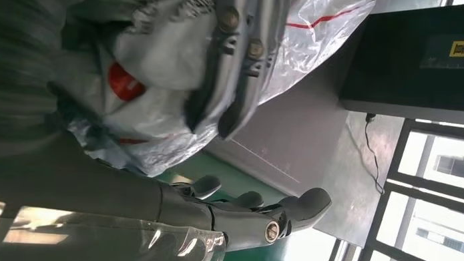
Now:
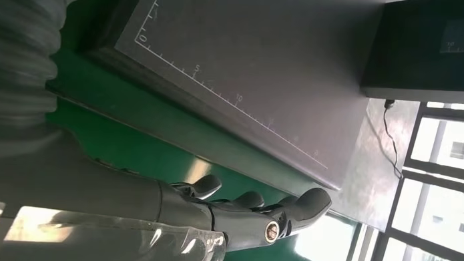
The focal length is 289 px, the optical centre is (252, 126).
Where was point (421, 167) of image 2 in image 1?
[408, 181]
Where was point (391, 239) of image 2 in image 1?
[375, 252]
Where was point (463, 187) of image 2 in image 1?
[448, 202]
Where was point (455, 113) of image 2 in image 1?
[443, 128]
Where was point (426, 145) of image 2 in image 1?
[414, 158]
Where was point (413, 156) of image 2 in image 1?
[400, 169]
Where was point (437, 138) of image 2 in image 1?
[425, 152]
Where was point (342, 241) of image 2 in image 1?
[320, 256]
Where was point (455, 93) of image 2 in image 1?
[434, 111]
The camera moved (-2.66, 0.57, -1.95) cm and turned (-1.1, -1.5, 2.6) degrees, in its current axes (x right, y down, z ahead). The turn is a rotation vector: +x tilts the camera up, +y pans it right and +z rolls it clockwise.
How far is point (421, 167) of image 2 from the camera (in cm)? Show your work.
In image 1: (408, 181)
Lens distortion: small
Without the rotation = (408, 181) rotated by (1.1, 1.5, -2.6) degrees = (420, 169)
Disparity in y = 169 - 167 = 2 px, too small to triangulate
Depth ~ 274.6 cm
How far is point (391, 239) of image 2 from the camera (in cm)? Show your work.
In image 1: (375, 252)
Lens distortion: small
Without the rotation = (375, 252) rotated by (1.1, 1.5, -2.6) degrees = (389, 241)
Disparity in x = 389 - 391 = -2 px, too small to triangulate
Depth ~ 255.1 cm
